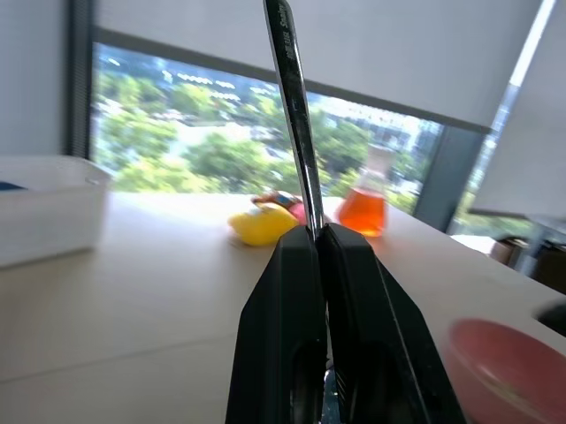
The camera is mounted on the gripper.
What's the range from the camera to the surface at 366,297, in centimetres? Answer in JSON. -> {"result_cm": 6.6}
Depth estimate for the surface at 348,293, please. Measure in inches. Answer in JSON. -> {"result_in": 2.6}
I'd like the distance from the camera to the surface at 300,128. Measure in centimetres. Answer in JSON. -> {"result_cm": 9.4}
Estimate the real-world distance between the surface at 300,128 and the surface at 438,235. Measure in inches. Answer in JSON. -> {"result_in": 29.4}
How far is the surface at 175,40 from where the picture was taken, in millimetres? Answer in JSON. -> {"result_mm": 771}
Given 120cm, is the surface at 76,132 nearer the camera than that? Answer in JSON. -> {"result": true}
